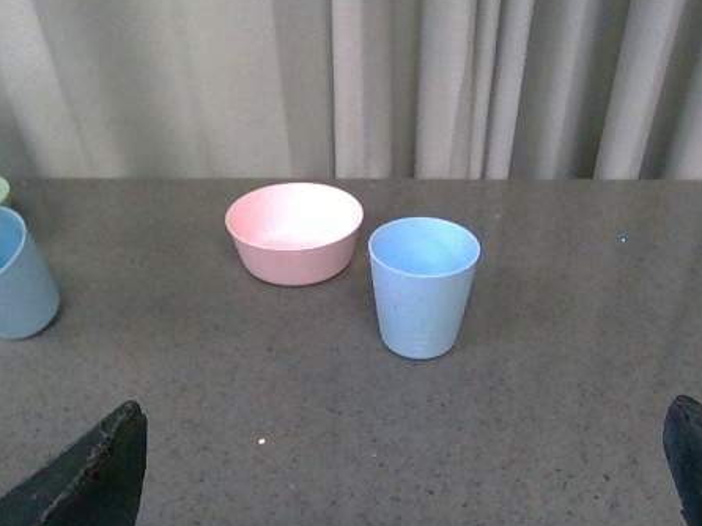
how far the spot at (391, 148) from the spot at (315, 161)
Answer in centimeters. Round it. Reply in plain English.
A string stretched from the spot at (391, 148) to the spot at (315, 161) would measure 9 cm.
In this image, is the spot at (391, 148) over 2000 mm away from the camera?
Nope.
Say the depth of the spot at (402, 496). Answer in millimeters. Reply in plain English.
The spot at (402, 496) sits 359 mm from the camera.
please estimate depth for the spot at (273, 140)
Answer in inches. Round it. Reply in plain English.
The spot at (273, 140) lies at roughly 28 in from the camera.
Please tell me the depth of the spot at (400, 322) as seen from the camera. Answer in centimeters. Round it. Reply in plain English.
The z-distance from the camera to the spot at (400, 322) is 44 cm.
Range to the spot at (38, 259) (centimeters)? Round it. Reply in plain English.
The depth of the spot at (38, 259) is 47 cm.
